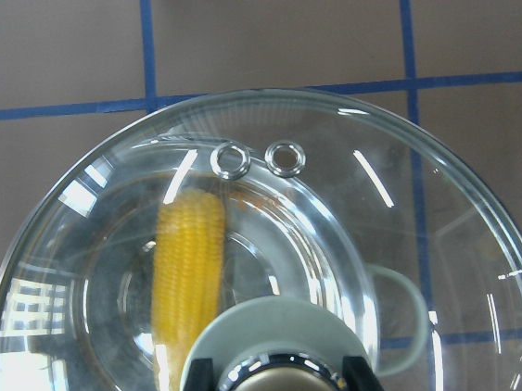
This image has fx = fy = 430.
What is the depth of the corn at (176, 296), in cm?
23.7
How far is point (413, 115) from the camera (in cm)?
40.0
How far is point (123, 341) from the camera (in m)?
0.231
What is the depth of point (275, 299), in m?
0.162
